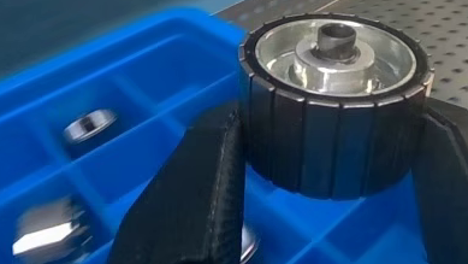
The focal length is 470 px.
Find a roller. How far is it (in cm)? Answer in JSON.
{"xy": [333, 98], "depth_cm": 7.6}
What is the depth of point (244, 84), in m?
0.09
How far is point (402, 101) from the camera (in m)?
0.08
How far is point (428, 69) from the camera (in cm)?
8.4
